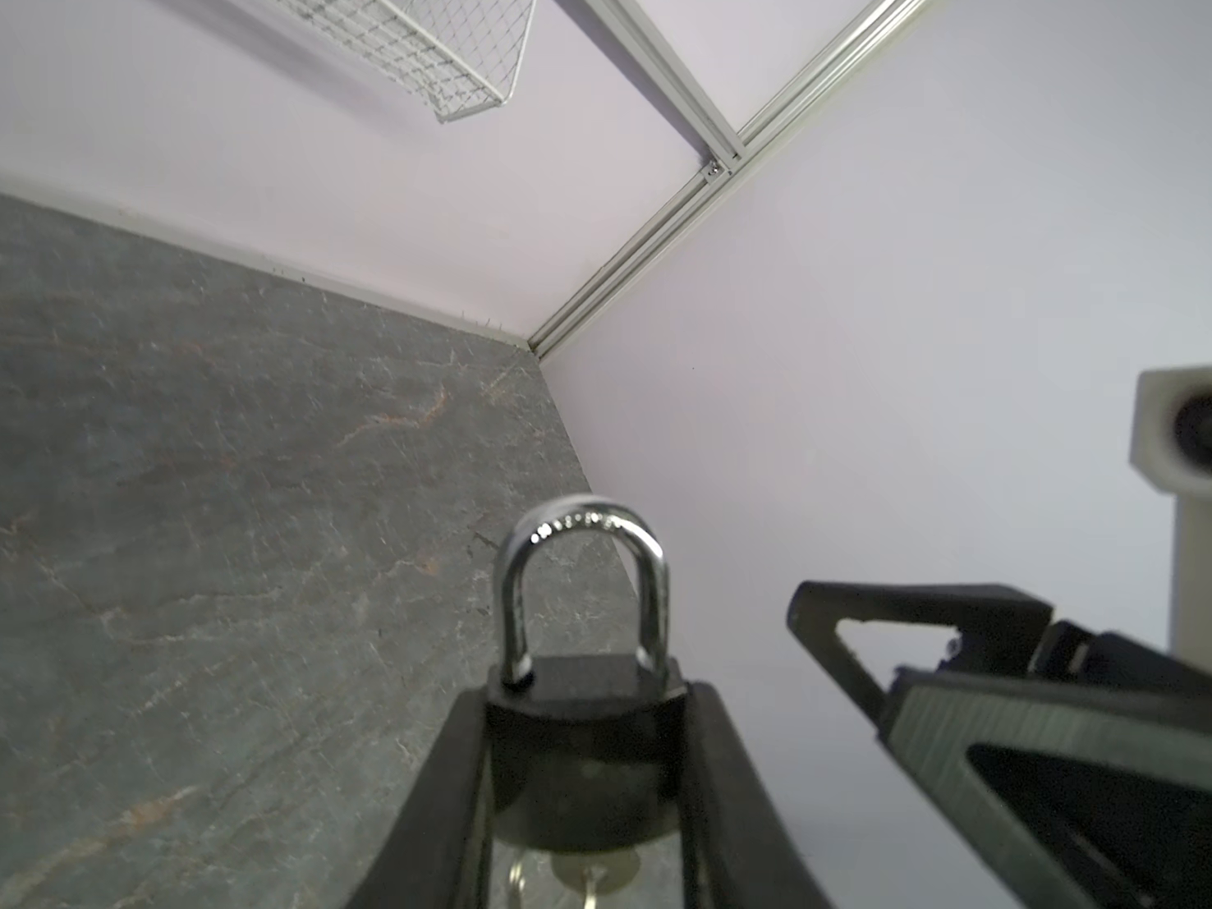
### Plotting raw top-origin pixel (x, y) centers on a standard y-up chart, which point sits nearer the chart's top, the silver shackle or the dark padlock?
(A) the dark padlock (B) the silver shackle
(A) the dark padlock

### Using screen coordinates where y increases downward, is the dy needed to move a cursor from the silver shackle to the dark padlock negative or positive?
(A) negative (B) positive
(B) positive

